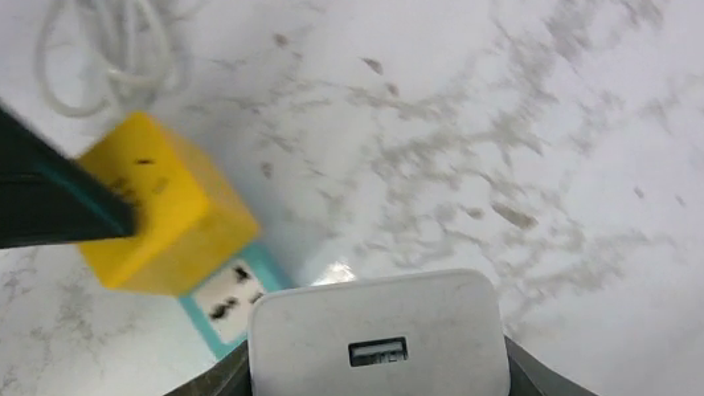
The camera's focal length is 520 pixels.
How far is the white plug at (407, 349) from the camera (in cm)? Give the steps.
Physical size ≈ 5.5 cm
Edge pixels: (250, 370), (504, 337)
Size in pixels = √((504 - 250)² + (370 - 337)²) = 256 px
Distance from the camera = focal length × physical size / size in pixels = 520 × 5.5 / 256 = 11.2 cm
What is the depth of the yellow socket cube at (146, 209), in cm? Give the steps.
Physical size ≈ 7.5 cm
Edge pixels: (95, 145), (202, 278)
Size in pixels = √((202 - 95)² + (278 - 145)²) = 171 px
Distance from the camera = focal length × physical size / size in pixels = 520 × 7.5 / 171 = 22.8 cm
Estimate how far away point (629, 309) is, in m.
0.282
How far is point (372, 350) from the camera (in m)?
0.111
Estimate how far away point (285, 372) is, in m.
0.110
